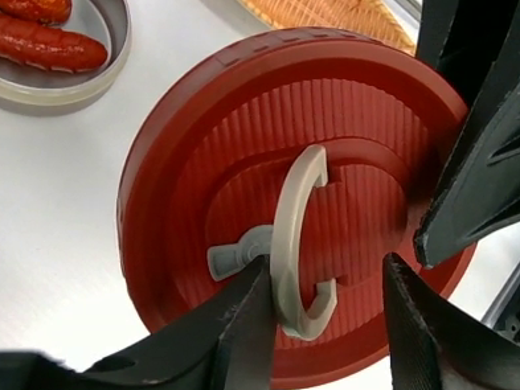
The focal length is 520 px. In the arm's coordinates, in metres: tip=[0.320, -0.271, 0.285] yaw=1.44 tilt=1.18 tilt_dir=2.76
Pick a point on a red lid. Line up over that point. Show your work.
Red lid: pixel (212, 155)
Spot straight below the gripper: (312, 268)
Gap right in the image ≈ -0.036 m
Gap up in the image ≈ 0.028 m
Image right, in the arm's axes = (cos(yaw), sin(yaw)) = (cos(1.44), sin(1.44)) = (0.130, 0.991)
Image up, in the arm's axes = (-sin(yaw), cos(yaw)) = (-0.991, 0.130)
Move = gap right × image right + gap up × image up = -0.036 × (0.130, 0.991) + 0.028 × (-0.991, 0.130) = (-0.032, -0.032) m
New position = tip + move = (0.320, -0.271) + (-0.032, -0.032) = (0.288, -0.303) m
Length of the move = √((-0.032)² + (-0.032)²) = 0.045 m
Lined up before the move (within 0.02 m)? 0.045 ≥ 0.02, so no
